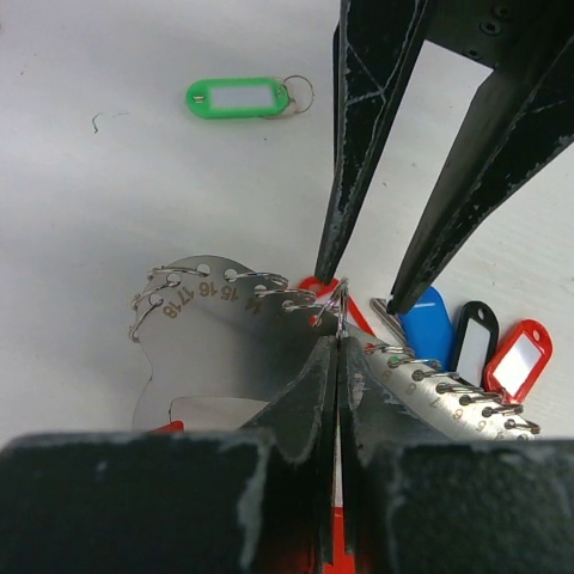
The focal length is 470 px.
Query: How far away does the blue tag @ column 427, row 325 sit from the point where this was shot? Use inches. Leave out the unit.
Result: 8.1
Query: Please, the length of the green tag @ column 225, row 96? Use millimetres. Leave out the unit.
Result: 49
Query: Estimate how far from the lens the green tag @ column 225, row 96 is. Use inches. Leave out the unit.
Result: 8.8
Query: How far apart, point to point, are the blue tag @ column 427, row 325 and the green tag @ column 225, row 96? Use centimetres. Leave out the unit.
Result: 14.5
